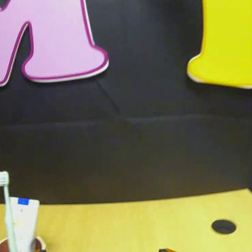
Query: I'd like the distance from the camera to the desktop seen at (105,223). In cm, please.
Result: 40.2 cm
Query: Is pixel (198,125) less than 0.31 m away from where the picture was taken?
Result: nope
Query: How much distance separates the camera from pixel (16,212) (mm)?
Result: 247 mm
